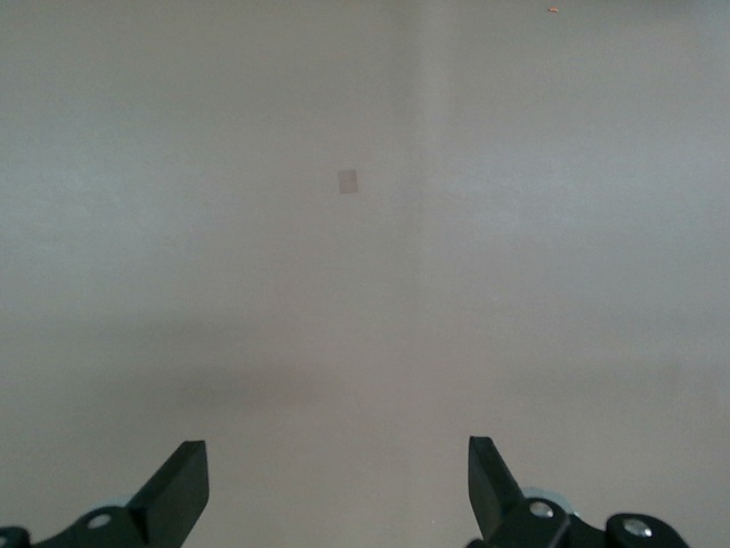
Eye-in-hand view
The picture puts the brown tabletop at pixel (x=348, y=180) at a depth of 566mm.
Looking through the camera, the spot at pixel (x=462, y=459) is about 599mm away.
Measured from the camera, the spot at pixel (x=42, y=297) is 564mm away.
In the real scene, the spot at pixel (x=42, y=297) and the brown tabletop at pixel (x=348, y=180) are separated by 421mm, point to point.
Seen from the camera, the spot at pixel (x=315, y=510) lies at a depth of 598mm.
